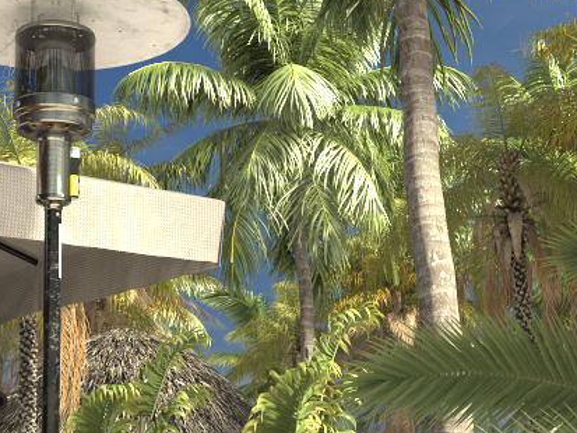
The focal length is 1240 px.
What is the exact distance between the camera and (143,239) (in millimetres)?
3787

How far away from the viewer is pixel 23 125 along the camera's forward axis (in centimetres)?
305

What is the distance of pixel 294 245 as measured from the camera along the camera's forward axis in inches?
1254

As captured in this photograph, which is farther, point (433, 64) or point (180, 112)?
point (180, 112)

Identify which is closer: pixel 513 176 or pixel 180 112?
pixel 513 176

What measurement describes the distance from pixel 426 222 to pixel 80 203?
26.6 ft

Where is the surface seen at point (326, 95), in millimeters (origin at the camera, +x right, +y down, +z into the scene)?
(800, -2590, 26565)

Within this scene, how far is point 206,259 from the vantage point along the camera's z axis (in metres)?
3.93

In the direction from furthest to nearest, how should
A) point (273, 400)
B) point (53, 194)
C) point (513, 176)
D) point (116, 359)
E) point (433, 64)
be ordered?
point (116, 359) > point (513, 176) > point (433, 64) > point (273, 400) > point (53, 194)

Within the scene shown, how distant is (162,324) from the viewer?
58.1m

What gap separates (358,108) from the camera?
29017 mm

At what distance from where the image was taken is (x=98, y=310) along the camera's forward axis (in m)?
28.9

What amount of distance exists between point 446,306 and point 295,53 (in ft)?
63.2

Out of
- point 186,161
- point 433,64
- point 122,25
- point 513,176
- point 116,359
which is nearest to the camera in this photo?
point 122,25

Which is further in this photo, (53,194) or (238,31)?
(238,31)

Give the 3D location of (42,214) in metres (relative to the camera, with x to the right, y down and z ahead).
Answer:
(-0.71, -0.01, 3.57)

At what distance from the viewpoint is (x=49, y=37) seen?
10.1 ft

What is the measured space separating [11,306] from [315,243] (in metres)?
22.8

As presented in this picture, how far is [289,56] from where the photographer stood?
3033cm

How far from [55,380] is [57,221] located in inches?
15.5

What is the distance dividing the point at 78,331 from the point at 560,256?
50.4ft

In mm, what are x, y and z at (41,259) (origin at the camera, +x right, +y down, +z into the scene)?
(-987, 170, 4907)

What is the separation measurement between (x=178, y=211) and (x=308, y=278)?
82.4 feet
